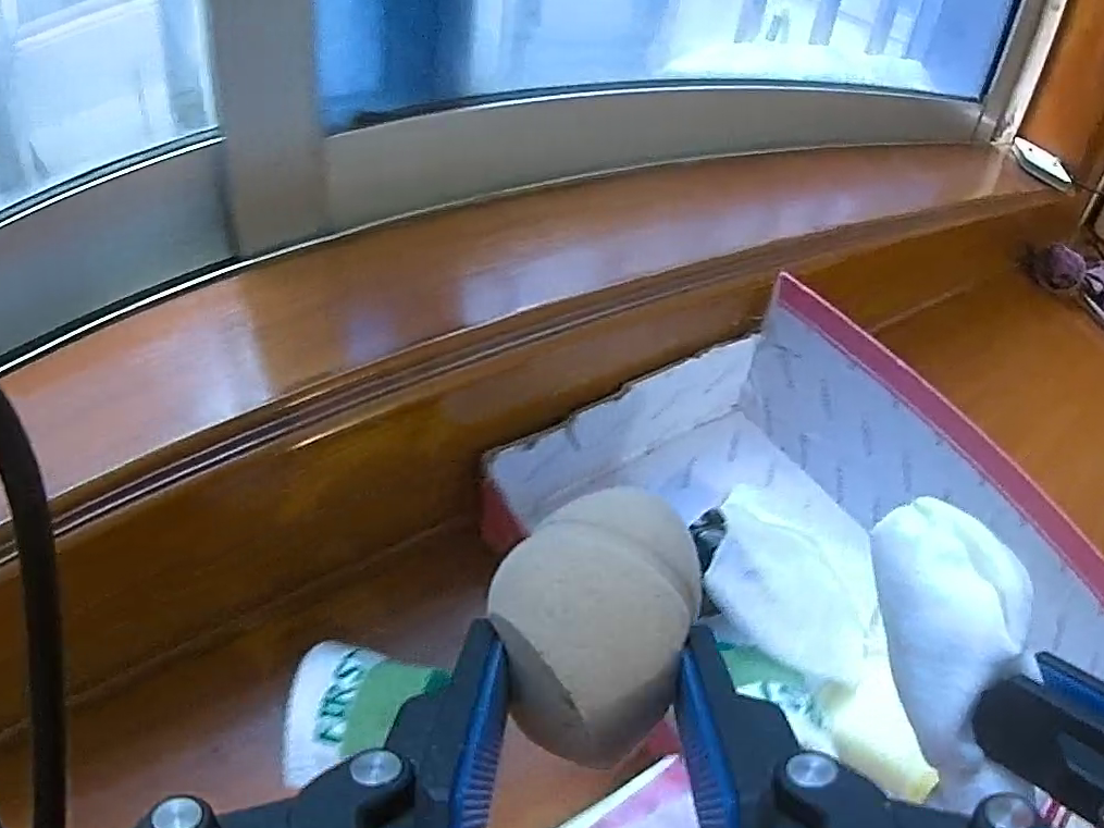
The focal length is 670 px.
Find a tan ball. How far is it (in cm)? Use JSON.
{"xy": [591, 604], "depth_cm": 10.7}
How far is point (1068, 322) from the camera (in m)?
0.522
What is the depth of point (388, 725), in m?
0.198
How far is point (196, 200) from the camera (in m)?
0.238
